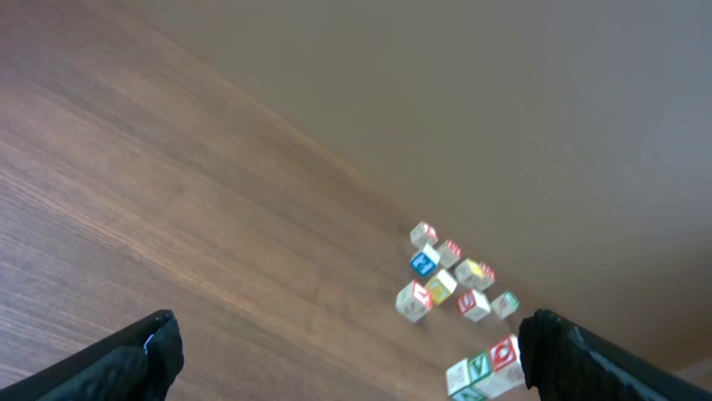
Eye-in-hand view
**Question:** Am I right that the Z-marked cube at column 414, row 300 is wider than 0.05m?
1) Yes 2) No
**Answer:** 2

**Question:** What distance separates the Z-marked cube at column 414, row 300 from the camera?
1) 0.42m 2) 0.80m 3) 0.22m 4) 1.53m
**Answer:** 1

